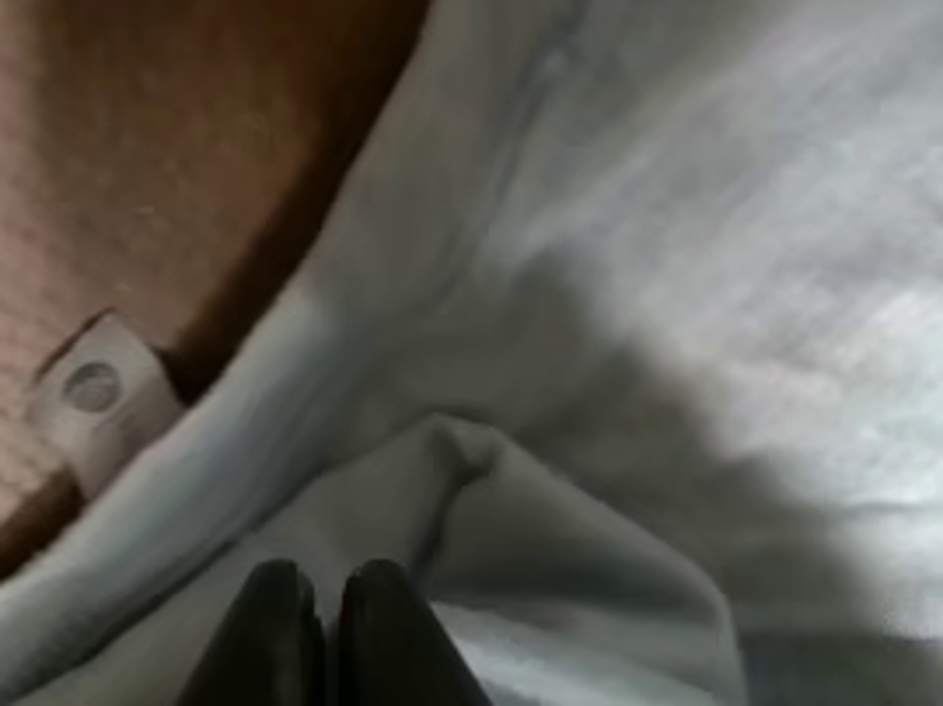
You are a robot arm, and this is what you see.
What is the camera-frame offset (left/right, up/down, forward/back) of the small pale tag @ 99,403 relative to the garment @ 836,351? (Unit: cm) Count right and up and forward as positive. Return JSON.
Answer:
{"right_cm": -9.1, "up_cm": -0.4, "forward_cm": -1.3}
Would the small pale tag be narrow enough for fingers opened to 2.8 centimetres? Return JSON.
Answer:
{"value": true}
